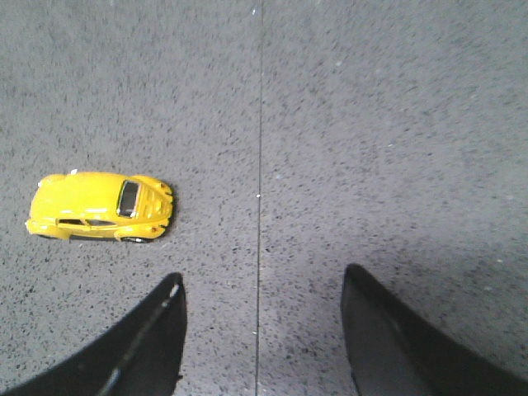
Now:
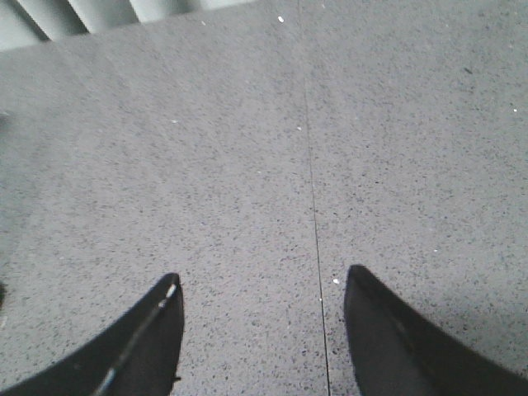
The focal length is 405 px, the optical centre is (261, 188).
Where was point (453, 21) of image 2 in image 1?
out of view
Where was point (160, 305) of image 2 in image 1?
on the gripper
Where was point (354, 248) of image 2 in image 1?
[301, 143]
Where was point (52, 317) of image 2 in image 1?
out of view
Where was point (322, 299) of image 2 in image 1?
[260, 195]
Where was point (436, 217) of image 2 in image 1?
[395, 109]
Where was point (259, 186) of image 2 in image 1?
[202, 74]
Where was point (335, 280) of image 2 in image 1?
[276, 176]
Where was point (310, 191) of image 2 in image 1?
[259, 81]
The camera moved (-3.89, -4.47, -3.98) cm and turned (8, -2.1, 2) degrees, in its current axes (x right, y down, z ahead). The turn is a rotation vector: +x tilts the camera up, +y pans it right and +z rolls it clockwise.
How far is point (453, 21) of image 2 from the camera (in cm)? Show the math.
In image 1: out of view, so can't triangulate
Depth ≈ 46.7 cm
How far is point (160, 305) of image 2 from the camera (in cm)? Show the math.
In image 1: it moves with the camera, so can't triangulate
Depth ≈ 9.2 cm
